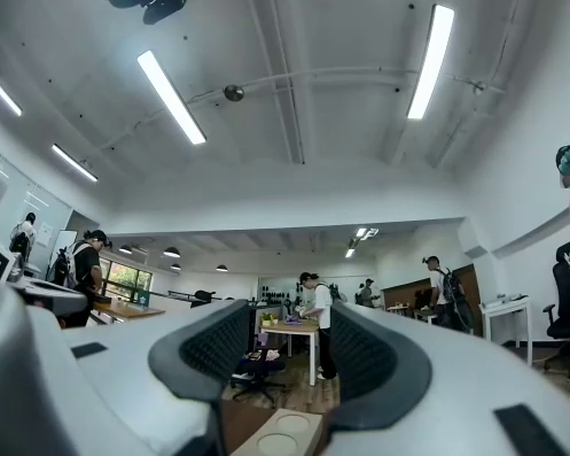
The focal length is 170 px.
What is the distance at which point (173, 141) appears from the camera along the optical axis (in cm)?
278.8

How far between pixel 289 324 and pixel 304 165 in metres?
2.644

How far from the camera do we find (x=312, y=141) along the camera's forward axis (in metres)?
2.513

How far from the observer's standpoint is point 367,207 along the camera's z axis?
2.446 meters

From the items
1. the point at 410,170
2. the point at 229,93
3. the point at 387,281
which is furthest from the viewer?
the point at 387,281

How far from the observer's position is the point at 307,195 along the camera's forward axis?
2.716 meters

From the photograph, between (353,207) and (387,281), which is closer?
(353,207)

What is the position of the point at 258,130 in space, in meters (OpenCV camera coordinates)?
(-0.440, -1.584, 2.559)

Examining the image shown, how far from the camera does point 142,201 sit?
3520 millimetres

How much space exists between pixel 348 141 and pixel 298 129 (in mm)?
887

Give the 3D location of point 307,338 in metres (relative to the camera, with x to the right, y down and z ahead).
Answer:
(0.507, 2.533, 3.599)

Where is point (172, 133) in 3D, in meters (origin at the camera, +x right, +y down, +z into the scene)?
(-2.082, -1.697, 2.607)

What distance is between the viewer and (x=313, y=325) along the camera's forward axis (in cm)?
242.7

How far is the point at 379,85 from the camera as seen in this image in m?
1.630

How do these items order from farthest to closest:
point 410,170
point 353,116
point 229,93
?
point 410,170, point 353,116, point 229,93

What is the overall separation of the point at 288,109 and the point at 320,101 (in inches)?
18.48

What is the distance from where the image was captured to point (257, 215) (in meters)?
2.752

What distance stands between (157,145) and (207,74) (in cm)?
197.0

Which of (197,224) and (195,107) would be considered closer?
(195,107)

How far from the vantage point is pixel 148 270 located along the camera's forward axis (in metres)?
5.726

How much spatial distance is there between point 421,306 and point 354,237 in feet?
8.385

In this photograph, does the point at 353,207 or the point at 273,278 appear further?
the point at 273,278

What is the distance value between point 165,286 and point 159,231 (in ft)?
14.084
